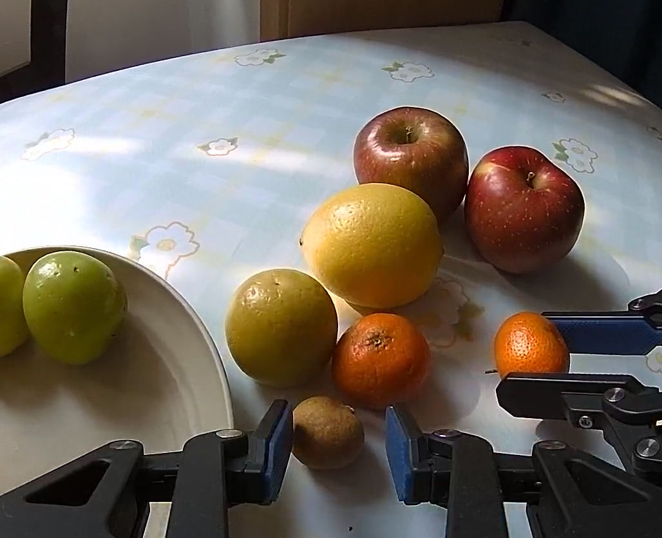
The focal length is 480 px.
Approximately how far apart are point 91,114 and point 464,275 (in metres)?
0.31

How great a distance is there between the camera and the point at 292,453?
0.592 feet

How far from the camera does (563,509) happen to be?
0.213 feet

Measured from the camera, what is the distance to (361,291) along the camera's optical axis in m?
0.20

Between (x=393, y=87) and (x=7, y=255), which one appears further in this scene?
(x=393, y=87)

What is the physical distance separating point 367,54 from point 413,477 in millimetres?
410

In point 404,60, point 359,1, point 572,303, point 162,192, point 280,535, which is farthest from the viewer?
point 359,1

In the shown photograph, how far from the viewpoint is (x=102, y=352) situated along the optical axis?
185mm

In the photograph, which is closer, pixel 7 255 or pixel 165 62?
pixel 7 255

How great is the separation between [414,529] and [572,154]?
0.30m

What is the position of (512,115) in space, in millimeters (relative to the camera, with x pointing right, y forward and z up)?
(149, 366, 129)

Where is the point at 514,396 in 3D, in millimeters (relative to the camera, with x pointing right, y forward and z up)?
(69, 168, -48)

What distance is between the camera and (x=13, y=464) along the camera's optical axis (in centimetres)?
15.9

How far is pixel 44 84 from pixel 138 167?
0.54 metres

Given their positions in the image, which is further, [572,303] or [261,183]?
[261,183]

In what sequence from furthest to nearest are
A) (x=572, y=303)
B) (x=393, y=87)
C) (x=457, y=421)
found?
(x=393, y=87) → (x=572, y=303) → (x=457, y=421)

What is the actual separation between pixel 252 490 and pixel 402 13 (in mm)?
551

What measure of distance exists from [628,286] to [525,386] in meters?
0.14

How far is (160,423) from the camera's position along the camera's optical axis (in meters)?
0.18

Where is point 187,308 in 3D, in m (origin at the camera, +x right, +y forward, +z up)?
(-0.058, 0.189, -0.015)

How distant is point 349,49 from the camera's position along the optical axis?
43.0 cm

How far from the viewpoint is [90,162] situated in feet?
0.97

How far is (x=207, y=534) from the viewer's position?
6.4 cm
